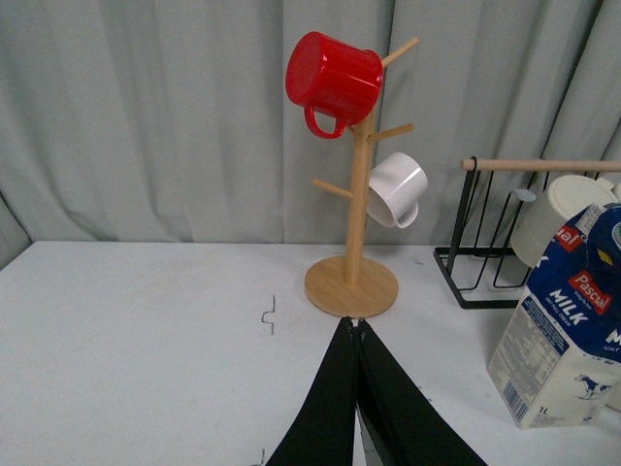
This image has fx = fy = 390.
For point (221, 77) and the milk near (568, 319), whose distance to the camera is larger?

point (221, 77)

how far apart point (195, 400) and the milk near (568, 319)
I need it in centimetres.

34.0 centimetres

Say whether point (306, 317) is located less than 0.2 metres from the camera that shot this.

no

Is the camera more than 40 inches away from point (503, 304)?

no

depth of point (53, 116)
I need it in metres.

0.489 metres

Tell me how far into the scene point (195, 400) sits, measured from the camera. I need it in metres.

0.374 metres

